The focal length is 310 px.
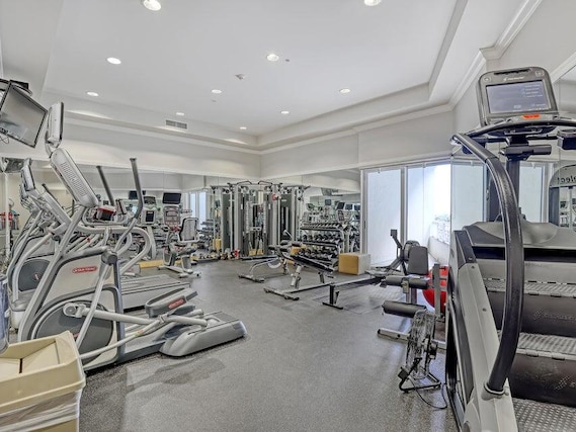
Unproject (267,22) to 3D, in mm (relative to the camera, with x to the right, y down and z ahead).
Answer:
(-247, -2308, 3659)

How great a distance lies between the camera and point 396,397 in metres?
2.31

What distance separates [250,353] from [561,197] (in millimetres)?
3054

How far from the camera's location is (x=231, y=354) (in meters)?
2.93

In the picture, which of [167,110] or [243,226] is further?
[243,226]

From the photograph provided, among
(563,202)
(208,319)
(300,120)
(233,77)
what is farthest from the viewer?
(300,120)

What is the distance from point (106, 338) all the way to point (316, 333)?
2.10 metres

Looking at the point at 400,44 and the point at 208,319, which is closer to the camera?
the point at 208,319

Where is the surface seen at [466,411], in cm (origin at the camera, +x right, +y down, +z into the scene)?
(76, 83, 134)

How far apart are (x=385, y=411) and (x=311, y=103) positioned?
226 inches

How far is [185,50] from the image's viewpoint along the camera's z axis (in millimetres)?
4224

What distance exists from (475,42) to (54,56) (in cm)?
563

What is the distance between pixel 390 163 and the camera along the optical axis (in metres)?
6.61

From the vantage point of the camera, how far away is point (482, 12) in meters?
3.15

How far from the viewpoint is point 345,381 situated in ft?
8.19

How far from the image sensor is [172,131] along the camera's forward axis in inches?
288

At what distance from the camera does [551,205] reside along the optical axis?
278 centimetres

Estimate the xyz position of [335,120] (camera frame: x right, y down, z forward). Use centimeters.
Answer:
(107, -217, 706)

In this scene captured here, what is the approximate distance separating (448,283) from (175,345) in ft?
7.96

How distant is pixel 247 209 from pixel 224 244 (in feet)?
3.96

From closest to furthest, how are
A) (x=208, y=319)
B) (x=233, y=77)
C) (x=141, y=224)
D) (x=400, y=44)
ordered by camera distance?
(x=208, y=319), (x=400, y=44), (x=233, y=77), (x=141, y=224)

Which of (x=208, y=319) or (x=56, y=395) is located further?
(x=208, y=319)

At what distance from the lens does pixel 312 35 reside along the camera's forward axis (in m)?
3.98
